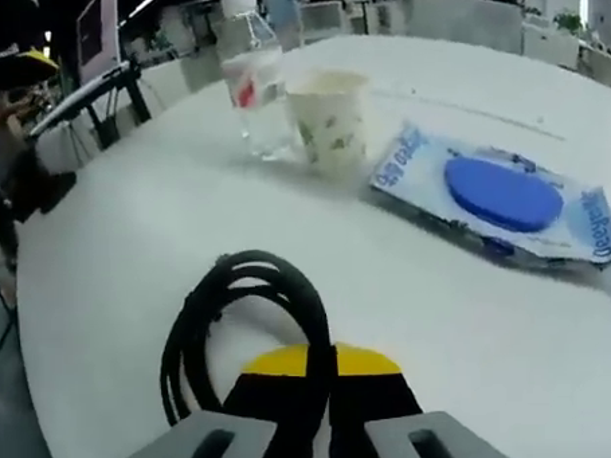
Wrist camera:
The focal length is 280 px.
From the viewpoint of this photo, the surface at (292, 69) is fifty-nine centimetres away.
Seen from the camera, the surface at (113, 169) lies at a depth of thirty-nine centimetres.
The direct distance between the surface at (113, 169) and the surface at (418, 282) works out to forty-seven centimetres.
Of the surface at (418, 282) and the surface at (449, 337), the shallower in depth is the surface at (449, 337).
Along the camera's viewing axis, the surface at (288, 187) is twenty-five centimetres out.
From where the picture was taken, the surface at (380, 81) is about forty-three centimetres away.
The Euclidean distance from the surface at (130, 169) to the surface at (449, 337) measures forty-four centimetres.
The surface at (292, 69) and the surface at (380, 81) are twenty-six centimetres apart.
